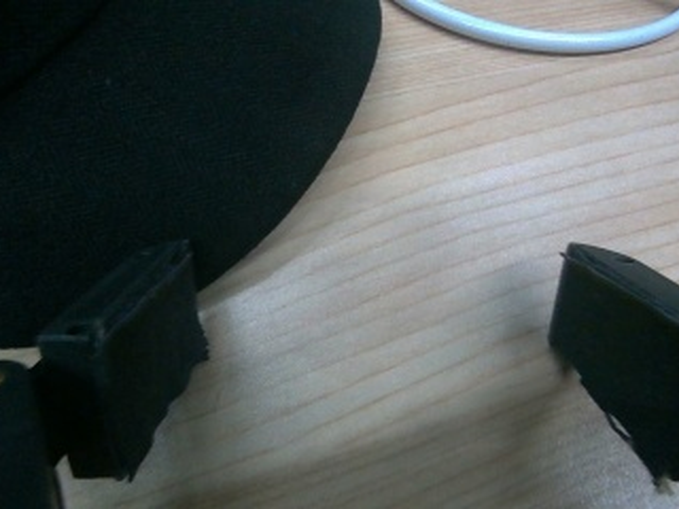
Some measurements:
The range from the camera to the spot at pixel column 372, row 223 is 5.9 in.
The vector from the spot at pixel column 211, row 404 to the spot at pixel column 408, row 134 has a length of 4.3 in.
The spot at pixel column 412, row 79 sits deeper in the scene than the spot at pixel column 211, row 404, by 1.4 in.
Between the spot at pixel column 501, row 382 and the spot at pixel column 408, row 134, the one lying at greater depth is the spot at pixel column 408, row 134.
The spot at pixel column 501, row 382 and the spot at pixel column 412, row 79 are 4.3 in apart.
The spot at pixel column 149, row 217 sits 5.0 in from the camera.
